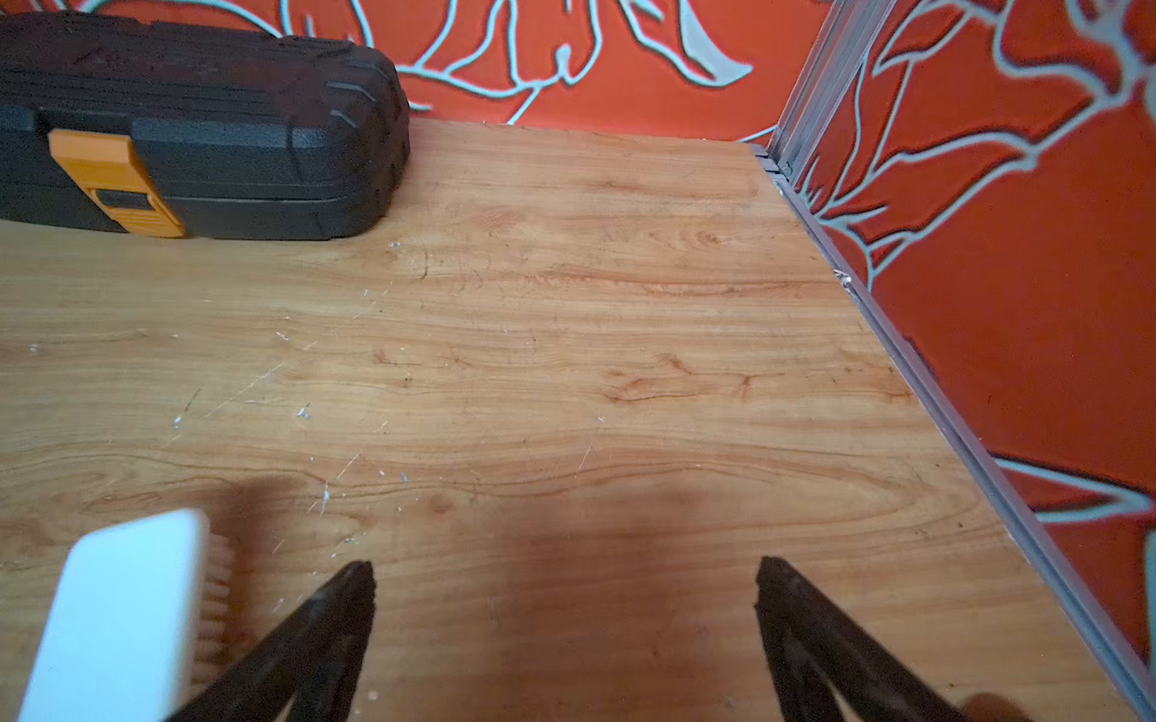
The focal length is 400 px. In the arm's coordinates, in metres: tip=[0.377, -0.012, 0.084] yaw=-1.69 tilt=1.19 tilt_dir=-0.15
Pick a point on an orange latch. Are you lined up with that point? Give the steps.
Orange latch: pixel (104, 166)
Going straight down, the gripper lands at: (551, 637)
Gap right in the image ≈ -0.243 m
Gap up in the image ≈ 0.178 m
Image right, in the arm's axes = (cos(yaw), sin(yaw)) = (cos(-1.69), sin(-1.69)) = (-0.119, -0.993)
Image up, in the arm's axes = (-sin(yaw), cos(yaw)) = (0.993, -0.119)
Move = gap right × image right + gap up × image up = -0.243 × (-0.119, -0.993) + 0.178 × (0.993, -0.119) = (0.206, 0.220) m
Goal = tip + move = (0.377, -0.012) + (0.206, 0.220) = (0.583, 0.208) m
Distance to move = √(0.206² + 0.220²) = 0.301 m
Lined up (within 0.02 m)? 0.301 ≥ 0.02, so no
